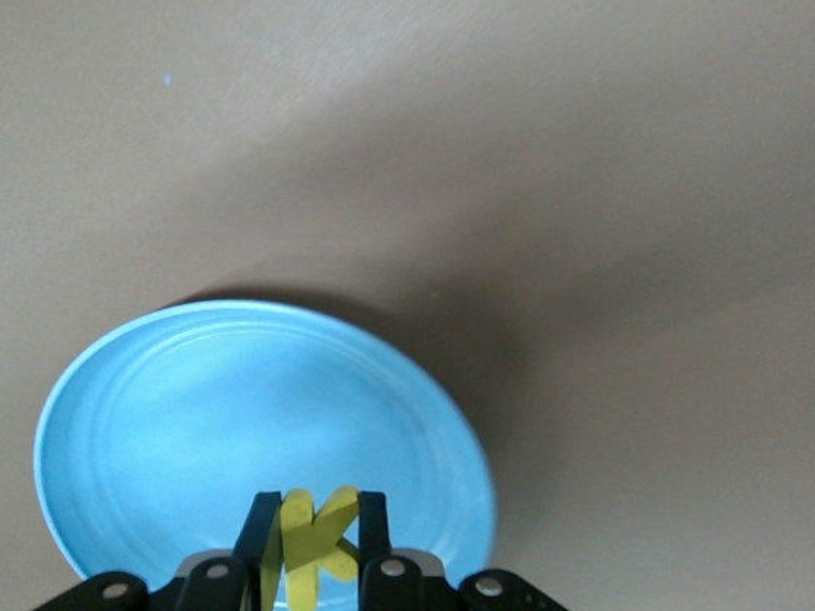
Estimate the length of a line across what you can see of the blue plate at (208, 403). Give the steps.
True span ≈ 18.3 cm
Opposite edges: (35, 447), (474, 439)
Span in the image = √((474 − 35)² + (447 − 439)²) = 439 px
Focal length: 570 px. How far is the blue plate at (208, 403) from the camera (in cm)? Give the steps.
Depth = focal length × true span / span in the image = 570 × 18.3 / 439 = 23.8 cm
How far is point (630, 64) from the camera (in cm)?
19.0
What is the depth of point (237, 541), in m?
0.13
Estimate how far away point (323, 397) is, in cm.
23.7
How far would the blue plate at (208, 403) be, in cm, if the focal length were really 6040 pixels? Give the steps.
Depth = focal length × true span / span in the image = 6040 × 18.3 / 439 = 251.8 cm
